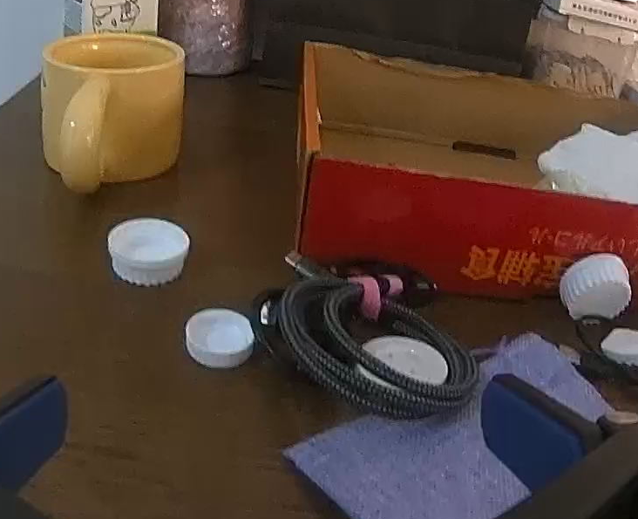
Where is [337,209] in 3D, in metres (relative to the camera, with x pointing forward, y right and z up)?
(0.320, 0.009, 0.024)

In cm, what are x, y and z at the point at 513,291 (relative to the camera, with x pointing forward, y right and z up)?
(35.1, 10.8, -1.9)

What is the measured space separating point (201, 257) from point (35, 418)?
0.239 meters

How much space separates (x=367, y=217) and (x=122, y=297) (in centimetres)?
12.7

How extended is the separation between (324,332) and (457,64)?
17.09 inches

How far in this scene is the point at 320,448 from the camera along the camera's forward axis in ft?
0.783

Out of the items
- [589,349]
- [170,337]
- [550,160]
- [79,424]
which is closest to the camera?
[79,424]

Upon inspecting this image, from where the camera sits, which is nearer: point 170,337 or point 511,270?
point 170,337

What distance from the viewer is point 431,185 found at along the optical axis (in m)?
0.312

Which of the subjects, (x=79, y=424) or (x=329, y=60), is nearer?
(x=79, y=424)

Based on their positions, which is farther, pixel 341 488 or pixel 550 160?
pixel 550 160

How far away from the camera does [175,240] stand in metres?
0.329

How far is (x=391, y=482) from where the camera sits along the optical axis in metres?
0.225

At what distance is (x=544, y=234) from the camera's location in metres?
0.329

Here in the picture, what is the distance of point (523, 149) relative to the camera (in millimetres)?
549

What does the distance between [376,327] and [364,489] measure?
10.5 centimetres

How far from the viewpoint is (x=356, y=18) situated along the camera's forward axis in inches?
23.45

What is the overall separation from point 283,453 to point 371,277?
0.104 meters

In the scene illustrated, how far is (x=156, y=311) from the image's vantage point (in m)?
0.304

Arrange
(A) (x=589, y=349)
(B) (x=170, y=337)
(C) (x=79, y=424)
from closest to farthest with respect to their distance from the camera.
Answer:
1. (C) (x=79, y=424)
2. (B) (x=170, y=337)
3. (A) (x=589, y=349)

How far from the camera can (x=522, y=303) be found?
0.352 m

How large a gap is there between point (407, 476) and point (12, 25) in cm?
71.6

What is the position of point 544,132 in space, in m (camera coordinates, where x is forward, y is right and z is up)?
(0.540, 0.199, 0.109)
